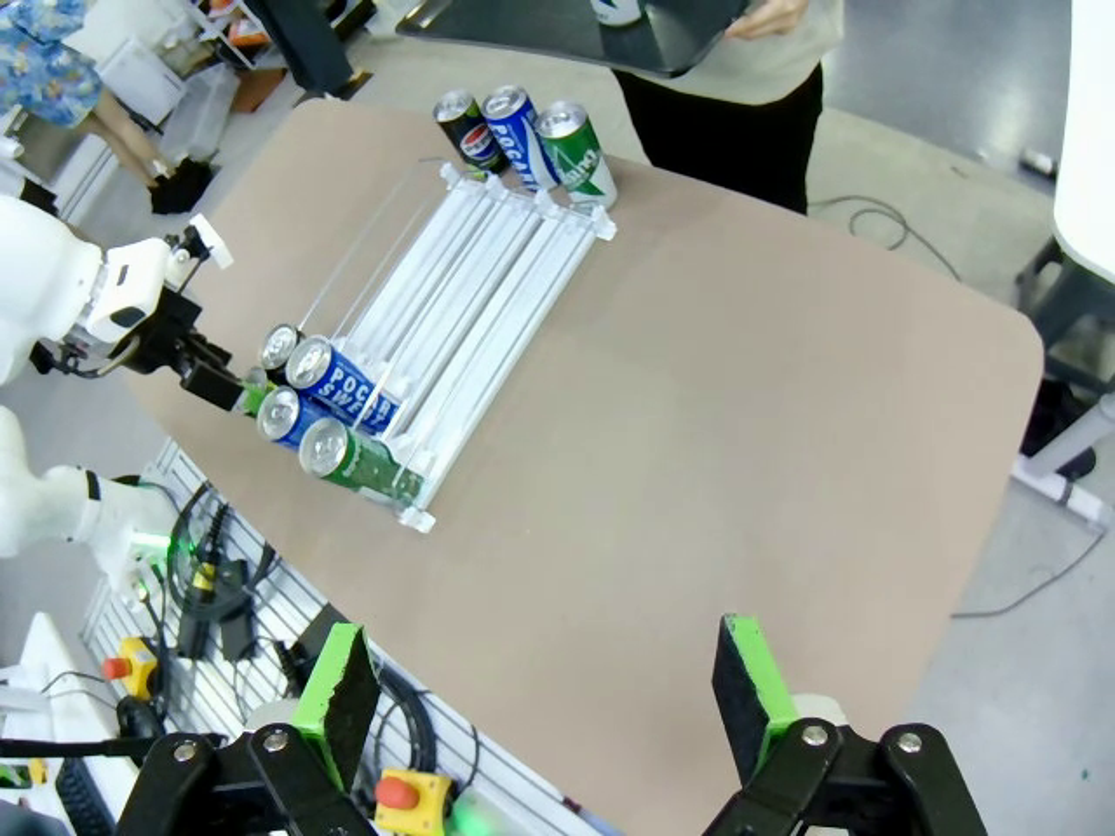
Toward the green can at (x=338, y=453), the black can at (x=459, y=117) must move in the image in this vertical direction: down.
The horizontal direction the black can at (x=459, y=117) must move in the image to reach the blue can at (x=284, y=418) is left.
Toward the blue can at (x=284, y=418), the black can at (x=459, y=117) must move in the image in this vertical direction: down.
